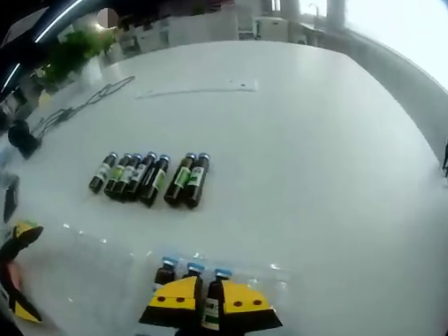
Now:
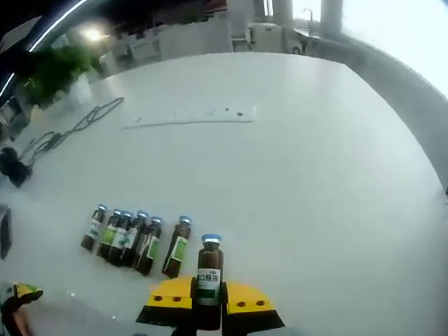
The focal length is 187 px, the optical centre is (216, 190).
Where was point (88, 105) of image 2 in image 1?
[99, 85]
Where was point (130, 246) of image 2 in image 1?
[137, 179]
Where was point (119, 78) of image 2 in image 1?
[128, 62]
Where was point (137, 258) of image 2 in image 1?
[143, 190]
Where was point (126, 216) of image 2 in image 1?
[136, 157]
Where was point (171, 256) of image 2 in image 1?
[174, 183]
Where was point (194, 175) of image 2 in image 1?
[200, 127]
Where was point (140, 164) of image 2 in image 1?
[151, 121]
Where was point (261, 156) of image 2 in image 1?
[260, 113]
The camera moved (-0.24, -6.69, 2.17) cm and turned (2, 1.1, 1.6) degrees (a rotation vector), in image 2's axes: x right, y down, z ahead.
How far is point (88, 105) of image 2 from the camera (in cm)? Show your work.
Match in image 1: (99, 85)
Lens distortion: too large to triangulate
Estimated depth ≈ 56.3 cm
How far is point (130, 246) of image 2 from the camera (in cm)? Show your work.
Match in image 1: (137, 179)
Lens distortion: too large to triangulate
Estimated depth ≈ 18.9 cm
